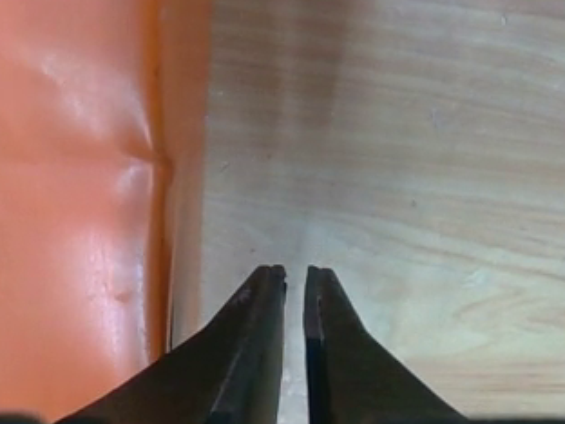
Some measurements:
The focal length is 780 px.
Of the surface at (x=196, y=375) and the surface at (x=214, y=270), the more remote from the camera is the surface at (x=214, y=270).
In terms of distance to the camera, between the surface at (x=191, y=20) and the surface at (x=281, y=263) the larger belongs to the surface at (x=281, y=263).
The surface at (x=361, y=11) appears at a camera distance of 5.6 in.
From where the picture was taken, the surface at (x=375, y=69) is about 5.8 in away.
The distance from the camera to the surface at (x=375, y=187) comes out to 6.5 in.
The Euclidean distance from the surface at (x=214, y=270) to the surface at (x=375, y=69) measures 2.4 in.
